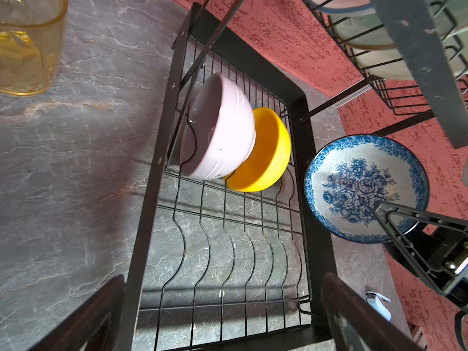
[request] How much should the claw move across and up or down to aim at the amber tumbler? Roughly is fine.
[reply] 14 centimetres to the left and 11 centimetres up should do it.
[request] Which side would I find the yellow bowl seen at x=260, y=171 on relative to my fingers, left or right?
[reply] Easy: right.
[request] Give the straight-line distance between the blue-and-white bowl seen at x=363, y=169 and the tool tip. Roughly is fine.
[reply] approx 25 centimetres
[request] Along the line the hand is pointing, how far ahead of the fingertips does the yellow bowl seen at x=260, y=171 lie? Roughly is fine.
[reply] 15 centimetres more.
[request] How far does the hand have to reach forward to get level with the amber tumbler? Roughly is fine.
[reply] 10 centimetres from the fingertips.
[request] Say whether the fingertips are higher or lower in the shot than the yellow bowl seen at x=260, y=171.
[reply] The fingertips are lower in the shot.
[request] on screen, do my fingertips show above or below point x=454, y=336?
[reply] The fingertips appear above point x=454, y=336 in the photo.
